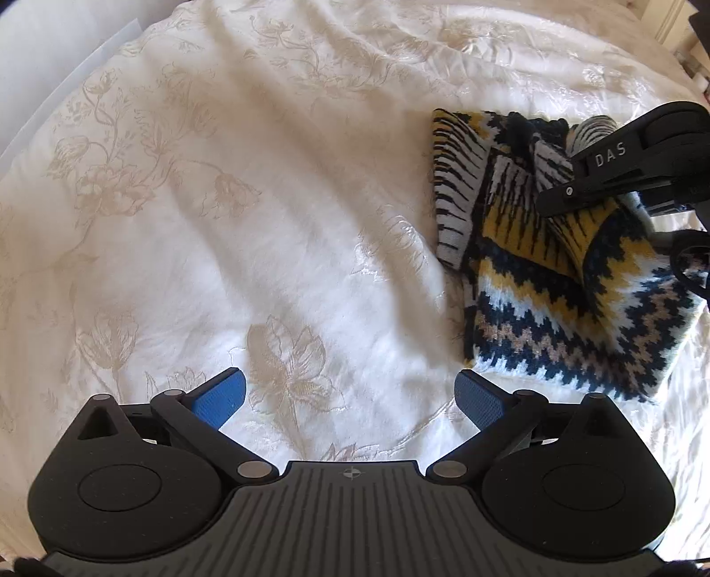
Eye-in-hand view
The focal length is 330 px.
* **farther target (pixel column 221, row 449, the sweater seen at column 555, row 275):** The sweater seen at column 555, row 275
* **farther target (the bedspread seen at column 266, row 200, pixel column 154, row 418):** The bedspread seen at column 266, row 200
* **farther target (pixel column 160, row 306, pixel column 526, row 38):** Pixel column 526, row 38
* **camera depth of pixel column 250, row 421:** 18 centimeters
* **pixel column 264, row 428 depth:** 19 centimeters
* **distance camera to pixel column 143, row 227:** 21 centimeters
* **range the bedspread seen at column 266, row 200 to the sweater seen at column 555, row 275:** 22 centimeters
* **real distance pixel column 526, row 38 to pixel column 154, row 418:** 66 centimeters
